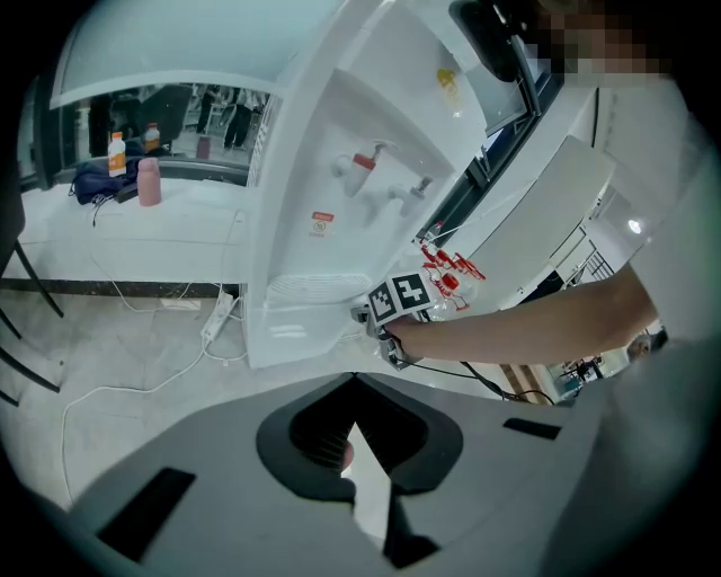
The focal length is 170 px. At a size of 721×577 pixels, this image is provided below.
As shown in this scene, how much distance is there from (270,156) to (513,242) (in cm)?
144.7

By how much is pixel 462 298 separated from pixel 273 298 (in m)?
0.620

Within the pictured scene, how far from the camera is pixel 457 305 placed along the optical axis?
0.537 meters

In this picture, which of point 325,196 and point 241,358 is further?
point 241,358

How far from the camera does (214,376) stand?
0.421 metres

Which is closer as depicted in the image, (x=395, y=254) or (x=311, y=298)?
(x=311, y=298)

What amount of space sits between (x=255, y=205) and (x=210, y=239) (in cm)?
44.7

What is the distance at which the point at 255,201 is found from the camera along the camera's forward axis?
5.87 inches

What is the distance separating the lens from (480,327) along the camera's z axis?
0.176 m

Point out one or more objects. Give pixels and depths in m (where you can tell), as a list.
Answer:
- white water dispenser [338, 193]
- power strip [214, 321]: 0.503 m

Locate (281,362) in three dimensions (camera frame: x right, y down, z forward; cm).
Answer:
(-27.6, 26.8, 55.3)

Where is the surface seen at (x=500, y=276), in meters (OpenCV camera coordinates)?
(1.031, -0.082, 1.012)

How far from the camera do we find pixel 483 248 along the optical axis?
110.4 centimetres

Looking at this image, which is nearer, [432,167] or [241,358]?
[432,167]

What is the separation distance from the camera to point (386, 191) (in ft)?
0.798

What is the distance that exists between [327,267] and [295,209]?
0.138m

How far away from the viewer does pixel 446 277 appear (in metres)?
0.568

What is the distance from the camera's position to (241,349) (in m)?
0.523
